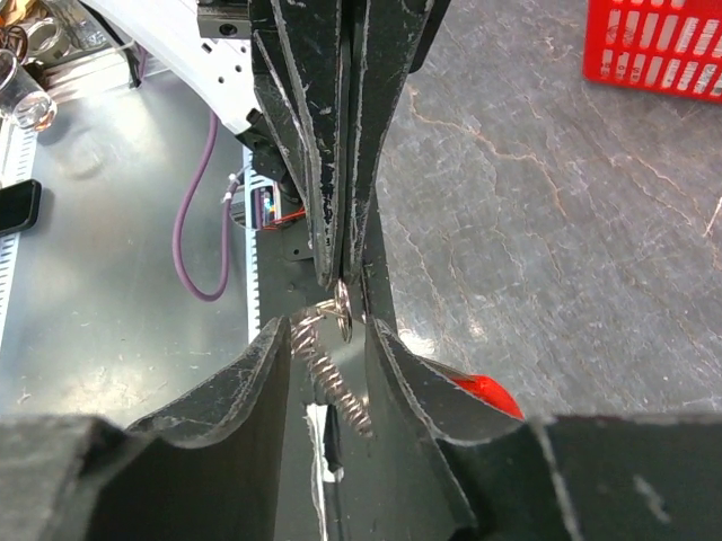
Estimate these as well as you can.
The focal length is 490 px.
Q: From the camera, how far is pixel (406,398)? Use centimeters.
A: 9
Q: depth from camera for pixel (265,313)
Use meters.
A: 0.52
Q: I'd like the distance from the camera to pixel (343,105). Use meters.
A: 0.12
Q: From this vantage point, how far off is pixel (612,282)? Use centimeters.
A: 46
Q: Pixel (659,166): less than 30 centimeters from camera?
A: No.
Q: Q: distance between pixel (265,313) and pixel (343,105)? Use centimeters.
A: 42
